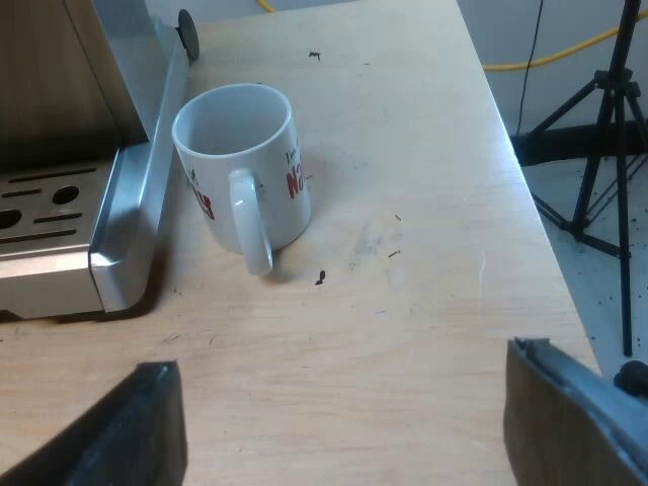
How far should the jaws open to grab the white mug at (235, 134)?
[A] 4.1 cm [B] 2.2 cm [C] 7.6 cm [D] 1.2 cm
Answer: C
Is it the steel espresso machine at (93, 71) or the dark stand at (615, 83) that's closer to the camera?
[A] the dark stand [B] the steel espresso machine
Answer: B
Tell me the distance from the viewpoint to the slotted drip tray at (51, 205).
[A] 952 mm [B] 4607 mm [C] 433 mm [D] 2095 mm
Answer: C
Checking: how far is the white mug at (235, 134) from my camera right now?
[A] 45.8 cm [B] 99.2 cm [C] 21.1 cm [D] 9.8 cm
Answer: A
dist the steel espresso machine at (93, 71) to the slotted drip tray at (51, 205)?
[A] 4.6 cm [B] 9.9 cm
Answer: B
